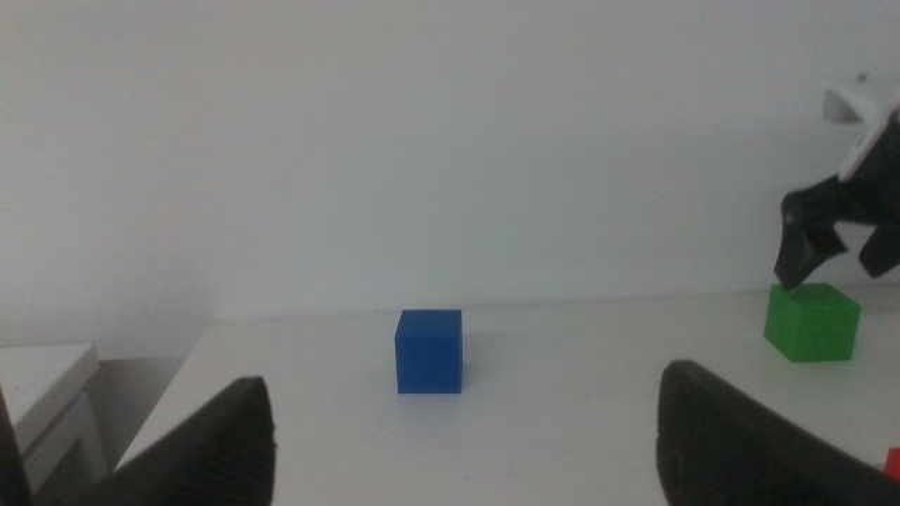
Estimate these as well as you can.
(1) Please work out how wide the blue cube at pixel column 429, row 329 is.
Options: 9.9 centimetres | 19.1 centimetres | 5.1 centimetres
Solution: 5.1 centimetres
